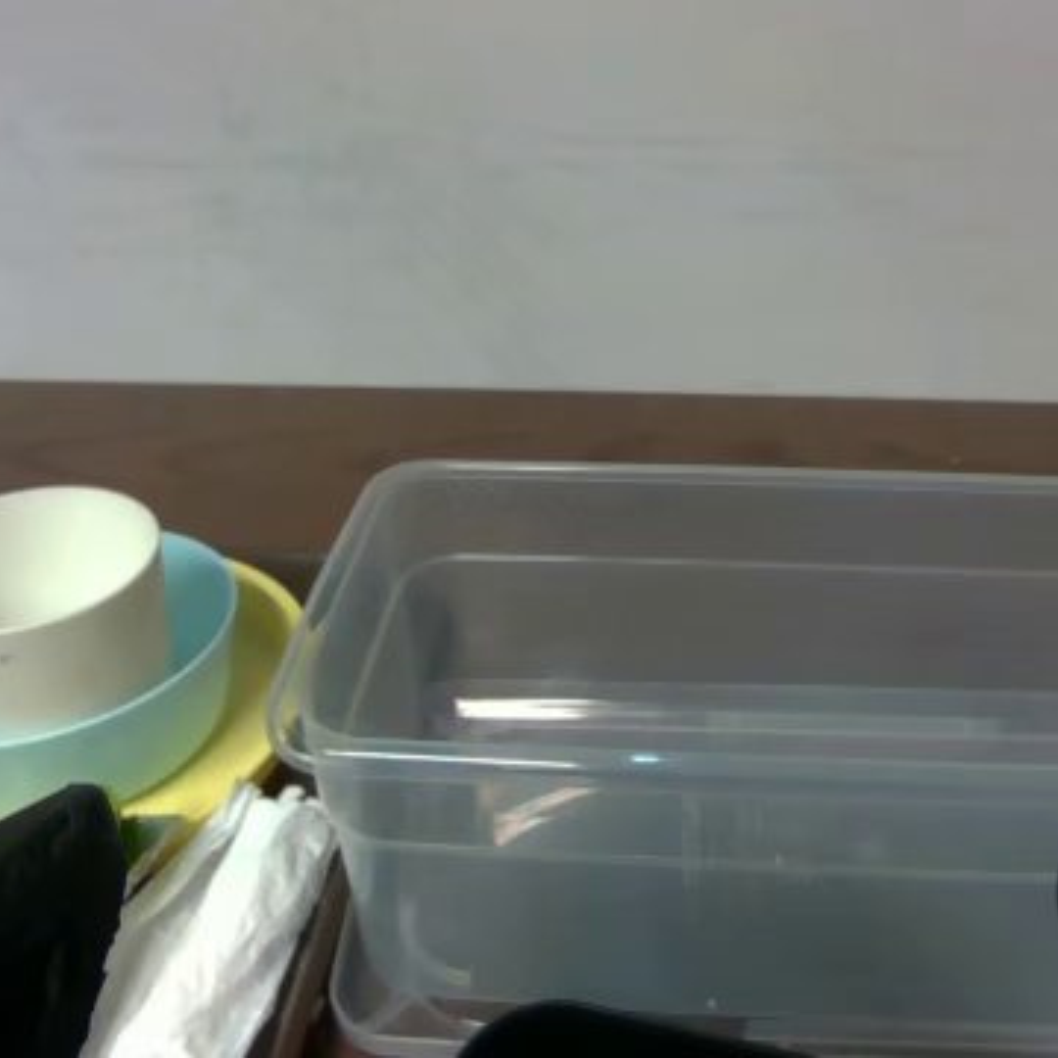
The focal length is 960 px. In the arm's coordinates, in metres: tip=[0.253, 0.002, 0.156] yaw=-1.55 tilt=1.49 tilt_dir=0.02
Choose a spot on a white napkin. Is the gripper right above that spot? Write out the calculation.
White napkin: pixel (213, 924)
Where the gripper would land: below the picture
Gap right in the picture ≈ -0.101 m
Gap up in the picture ≈ 0.100 m
Picture right, in the arm's axes = (cos(yaw), sin(yaw)) = (cos(-1.55), sin(-1.55)) = (0.021, -1.000)
Picture up, in the arm's axes = (-sin(yaw), cos(yaw)) = (1.000, 0.021)
Move = gap right × picture right + gap up × picture up = -0.101 × (0.021, -1.000) + 0.100 × (1.000, 0.021) = (0.098, 0.103) m
Goal = tip + move = (0.253, 0.002) + (0.098, 0.103) = (0.351, 0.105) m
Length of the move = √(0.098² + 0.103²) = 0.142 m
Lined up (within 0.02 m)? 0.142 ≥ 0.02, so no
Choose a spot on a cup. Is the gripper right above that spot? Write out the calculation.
Cup: pixel (16, 592)
Where the gripper would land: below the picture
Gap right in the picture ≈ -0.186 m
Gap up in the picture ≈ 0.190 m
Picture right, in the arm's axes = (cos(yaw), sin(yaw)) = (cos(-1.55), sin(-1.55)) = (0.021, -1.000)
Picture up, in the arm's axes = (-sin(yaw), cos(yaw)) = (1.000, 0.021)
Move = gap right × picture right + gap up × picture up = -0.186 × (0.021, -1.000) + 0.190 × (1.000, 0.021) = (0.186, 0.190) m
Goal = tip + move = (0.253, 0.002) + (0.186, 0.190) = (0.439, 0.192) m
Length of the move = √(0.186² + 0.190²) = 0.266 m
Lined up (within 0.02 m)? 0.266 ≥ 0.02, so no
